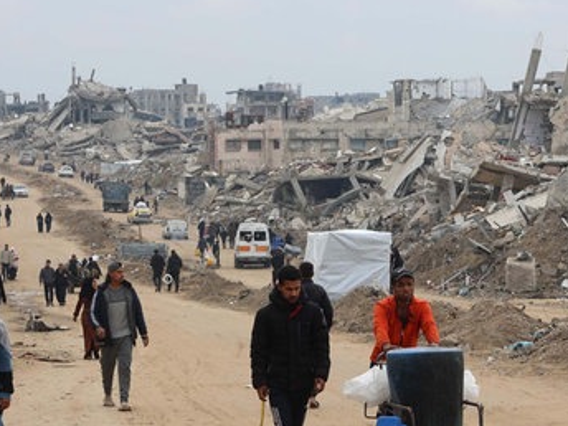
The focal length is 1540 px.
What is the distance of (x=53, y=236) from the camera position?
77.5 m

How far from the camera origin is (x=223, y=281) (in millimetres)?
47756

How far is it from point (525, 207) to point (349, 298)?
49.4 feet

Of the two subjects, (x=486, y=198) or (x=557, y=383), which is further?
(x=486, y=198)

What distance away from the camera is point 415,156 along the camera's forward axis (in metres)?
72.9

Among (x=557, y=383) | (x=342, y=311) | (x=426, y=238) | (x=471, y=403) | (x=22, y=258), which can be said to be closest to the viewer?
(x=471, y=403)

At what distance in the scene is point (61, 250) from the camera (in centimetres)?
6862

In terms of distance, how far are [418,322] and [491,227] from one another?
120ft

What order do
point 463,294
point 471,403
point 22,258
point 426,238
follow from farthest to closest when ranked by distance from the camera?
point 22,258 → point 426,238 → point 463,294 → point 471,403

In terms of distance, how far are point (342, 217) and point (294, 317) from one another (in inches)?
2401

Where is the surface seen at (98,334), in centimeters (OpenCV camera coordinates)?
(-214, 140, 1773)

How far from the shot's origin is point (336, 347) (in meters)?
27.6

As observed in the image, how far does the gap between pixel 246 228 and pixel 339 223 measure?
35.1 feet

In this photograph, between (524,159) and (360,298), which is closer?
(360,298)

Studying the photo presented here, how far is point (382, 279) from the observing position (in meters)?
37.6

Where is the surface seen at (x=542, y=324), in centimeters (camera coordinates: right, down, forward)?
(436, 188, 2582)

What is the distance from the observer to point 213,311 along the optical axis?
3940 centimetres

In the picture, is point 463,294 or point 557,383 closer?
point 557,383

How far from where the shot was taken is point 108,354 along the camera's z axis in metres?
18.1

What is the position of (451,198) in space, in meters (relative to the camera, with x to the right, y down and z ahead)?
(6.14, -0.51, 56.27)

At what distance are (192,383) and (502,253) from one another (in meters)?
24.9

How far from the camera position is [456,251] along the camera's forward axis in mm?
47671

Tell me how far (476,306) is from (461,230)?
20.8 m
